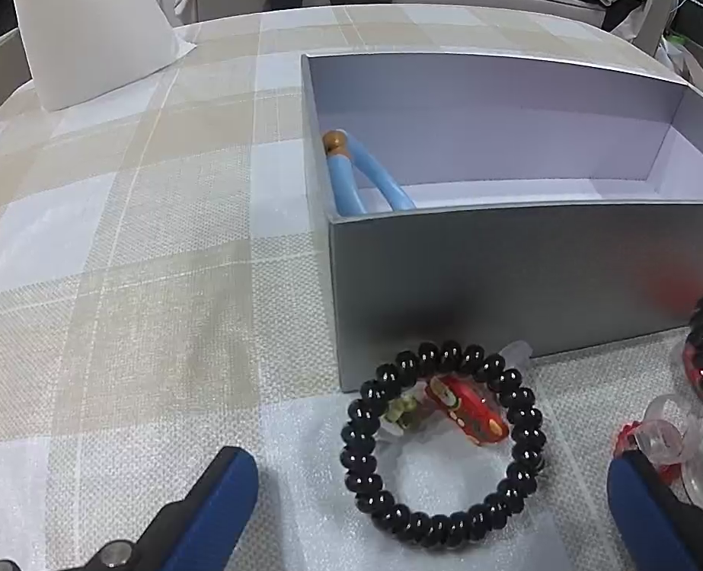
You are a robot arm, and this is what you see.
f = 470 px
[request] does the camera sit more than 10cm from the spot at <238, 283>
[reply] yes
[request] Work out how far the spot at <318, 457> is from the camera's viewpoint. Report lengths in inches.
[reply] I'd say 4.7in.
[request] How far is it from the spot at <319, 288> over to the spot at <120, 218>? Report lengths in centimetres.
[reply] 10.4cm
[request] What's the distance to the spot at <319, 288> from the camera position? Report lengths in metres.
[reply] It's about 0.162m away.
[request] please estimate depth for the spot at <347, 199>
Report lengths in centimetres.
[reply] 12.0cm or so.
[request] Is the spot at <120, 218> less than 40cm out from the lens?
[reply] yes
